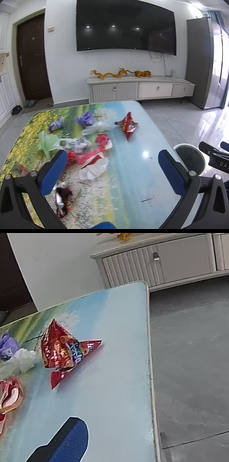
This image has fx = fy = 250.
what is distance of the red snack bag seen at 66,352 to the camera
0.34 m.
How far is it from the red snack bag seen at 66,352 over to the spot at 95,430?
0.12 m.
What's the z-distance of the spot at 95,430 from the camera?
0.26 m.
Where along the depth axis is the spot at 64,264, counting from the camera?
1.57 m.
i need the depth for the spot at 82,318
0.52 m.
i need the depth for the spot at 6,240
2.07 m.
